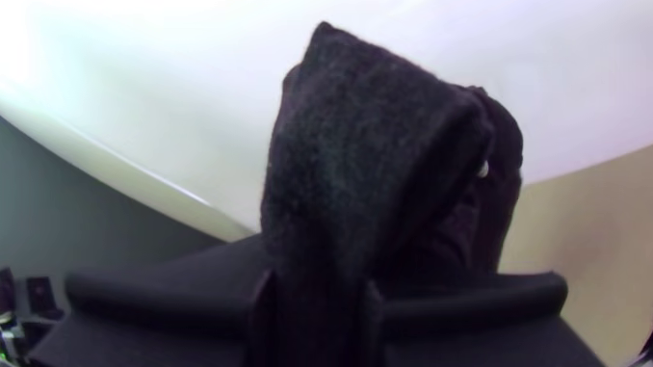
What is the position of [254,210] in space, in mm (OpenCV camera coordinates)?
(-238, 93, 1090)

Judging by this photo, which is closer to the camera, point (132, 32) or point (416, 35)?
point (416, 35)

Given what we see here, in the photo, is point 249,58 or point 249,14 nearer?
point 249,14

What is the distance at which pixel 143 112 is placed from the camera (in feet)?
2.171

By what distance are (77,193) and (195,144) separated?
1.015 metres

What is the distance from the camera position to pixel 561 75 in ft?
1.151

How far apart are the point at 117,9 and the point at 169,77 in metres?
0.168

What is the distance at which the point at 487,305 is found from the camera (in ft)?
0.139

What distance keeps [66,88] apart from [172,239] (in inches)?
42.90

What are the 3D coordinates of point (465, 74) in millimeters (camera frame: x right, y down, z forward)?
(189, -142, 401)

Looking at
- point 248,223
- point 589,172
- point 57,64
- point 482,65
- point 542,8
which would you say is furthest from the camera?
point 248,223

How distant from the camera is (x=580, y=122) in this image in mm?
409

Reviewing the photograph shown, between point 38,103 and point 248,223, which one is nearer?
point 38,103

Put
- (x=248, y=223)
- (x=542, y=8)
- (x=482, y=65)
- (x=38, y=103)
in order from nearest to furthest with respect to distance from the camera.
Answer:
(x=542, y=8) → (x=482, y=65) → (x=38, y=103) → (x=248, y=223)

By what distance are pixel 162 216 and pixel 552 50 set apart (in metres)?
1.713

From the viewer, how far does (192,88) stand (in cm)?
54.9

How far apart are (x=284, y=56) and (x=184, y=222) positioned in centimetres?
142.1

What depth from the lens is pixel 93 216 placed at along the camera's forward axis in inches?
50.98

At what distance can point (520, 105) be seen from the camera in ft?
1.384

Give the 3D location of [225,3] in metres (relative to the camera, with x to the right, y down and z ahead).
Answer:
(-0.131, -0.230, 0.368)

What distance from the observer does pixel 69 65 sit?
542 millimetres

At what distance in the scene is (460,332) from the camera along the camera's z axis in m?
0.044

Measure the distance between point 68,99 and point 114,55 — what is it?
1.188 feet
